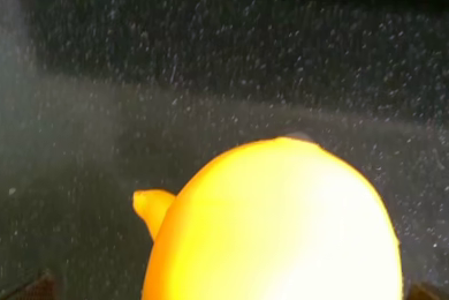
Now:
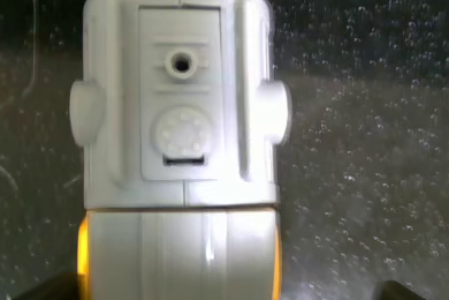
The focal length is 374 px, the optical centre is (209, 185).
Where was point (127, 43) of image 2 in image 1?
out of view
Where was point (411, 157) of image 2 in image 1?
out of view
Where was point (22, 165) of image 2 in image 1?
out of view
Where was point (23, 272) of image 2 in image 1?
out of view
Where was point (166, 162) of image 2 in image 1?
out of view
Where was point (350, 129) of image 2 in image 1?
out of view
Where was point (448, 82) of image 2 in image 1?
out of view
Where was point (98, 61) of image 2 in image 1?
out of view
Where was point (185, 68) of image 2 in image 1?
out of view
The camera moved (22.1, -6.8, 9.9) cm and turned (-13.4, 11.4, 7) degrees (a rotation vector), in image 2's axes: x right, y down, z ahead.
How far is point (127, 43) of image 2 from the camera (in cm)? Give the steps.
Same point in image 1: out of view, so can't triangulate
Depth by eye: about 8.2 cm
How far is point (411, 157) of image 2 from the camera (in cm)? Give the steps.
Same point in image 1: out of view, so can't triangulate
Depth by eye: about 16.3 cm
